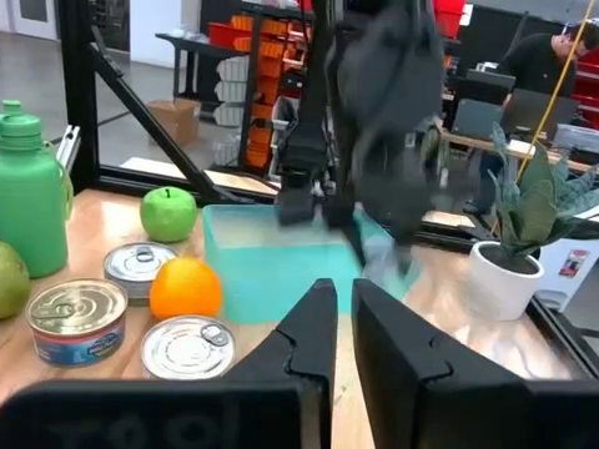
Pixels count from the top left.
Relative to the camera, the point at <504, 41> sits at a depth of fourteen feet.
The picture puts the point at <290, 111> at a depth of eight feet.
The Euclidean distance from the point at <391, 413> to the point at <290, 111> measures eight feet.
